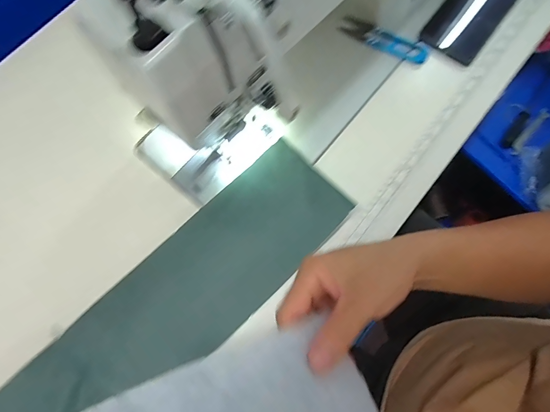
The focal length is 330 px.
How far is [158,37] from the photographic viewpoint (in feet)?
0.592

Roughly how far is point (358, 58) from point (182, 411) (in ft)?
1.367

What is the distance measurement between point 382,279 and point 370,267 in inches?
0.48

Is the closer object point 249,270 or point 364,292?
point 364,292

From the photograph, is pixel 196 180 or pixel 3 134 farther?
pixel 3 134

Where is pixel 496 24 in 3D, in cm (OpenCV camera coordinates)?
(29.4, -24.1, 42.7)

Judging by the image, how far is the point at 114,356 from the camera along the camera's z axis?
336 millimetres

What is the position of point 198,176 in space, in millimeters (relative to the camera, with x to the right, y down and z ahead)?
(-89, -35, 392)

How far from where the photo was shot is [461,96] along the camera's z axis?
39.7 cm

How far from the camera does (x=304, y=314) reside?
24.6 cm

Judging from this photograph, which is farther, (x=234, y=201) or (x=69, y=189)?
(x=69, y=189)

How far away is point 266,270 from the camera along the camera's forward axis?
371 millimetres

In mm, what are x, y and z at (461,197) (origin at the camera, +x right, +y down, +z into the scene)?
(571, -26, 989)

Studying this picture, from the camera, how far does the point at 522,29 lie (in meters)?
0.414

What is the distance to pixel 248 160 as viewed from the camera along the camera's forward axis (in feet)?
1.276

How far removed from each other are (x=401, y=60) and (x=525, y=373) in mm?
370

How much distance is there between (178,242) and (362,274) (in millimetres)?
213

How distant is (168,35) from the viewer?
0.181 metres

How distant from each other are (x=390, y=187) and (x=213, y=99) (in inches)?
8.95

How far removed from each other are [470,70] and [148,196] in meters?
0.493

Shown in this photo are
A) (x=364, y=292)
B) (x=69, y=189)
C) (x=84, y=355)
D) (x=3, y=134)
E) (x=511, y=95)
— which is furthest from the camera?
(x=511, y=95)

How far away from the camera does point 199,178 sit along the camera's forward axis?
0.391 m

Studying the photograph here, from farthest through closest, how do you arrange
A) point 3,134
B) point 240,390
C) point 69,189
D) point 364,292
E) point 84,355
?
point 69,189 > point 3,134 > point 84,355 > point 364,292 > point 240,390
